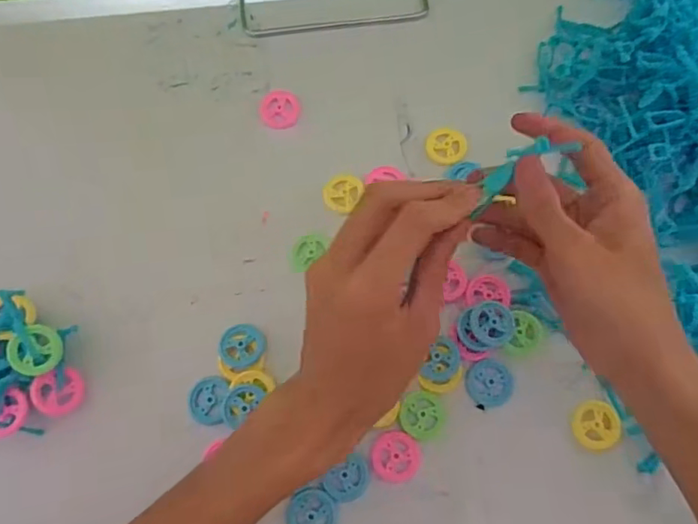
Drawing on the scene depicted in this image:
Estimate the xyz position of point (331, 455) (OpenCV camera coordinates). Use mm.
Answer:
(-9, 95, 271)

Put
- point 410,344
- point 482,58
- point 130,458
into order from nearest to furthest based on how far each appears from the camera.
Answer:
point 410,344
point 130,458
point 482,58

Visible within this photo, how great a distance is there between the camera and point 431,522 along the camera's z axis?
340 millimetres

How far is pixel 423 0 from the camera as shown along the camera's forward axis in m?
0.446

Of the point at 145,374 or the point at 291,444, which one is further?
the point at 145,374

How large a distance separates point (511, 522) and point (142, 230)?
0.325 m

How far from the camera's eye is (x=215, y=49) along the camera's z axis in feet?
1.421

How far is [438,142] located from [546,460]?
0.750 feet

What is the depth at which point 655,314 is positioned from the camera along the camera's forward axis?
0.261m

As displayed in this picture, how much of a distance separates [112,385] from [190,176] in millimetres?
164

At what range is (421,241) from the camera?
24.0 cm

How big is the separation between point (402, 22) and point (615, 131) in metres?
0.186

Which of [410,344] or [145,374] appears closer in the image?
[410,344]

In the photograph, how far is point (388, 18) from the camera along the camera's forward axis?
44.7cm

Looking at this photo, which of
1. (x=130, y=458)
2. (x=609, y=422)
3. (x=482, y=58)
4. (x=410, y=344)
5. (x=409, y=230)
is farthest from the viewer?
(x=482, y=58)

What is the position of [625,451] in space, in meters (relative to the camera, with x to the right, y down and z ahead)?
(0.172, 0.118, 0.344)

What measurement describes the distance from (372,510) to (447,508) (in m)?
0.047

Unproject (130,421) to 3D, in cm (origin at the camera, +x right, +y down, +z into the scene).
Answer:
(-15.7, 11.5, 39.8)

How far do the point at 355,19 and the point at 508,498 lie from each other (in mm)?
369

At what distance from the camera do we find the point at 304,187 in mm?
443

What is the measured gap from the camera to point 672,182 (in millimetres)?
383

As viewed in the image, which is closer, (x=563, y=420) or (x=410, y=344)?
(x=410, y=344)

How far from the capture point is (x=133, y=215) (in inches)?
16.45
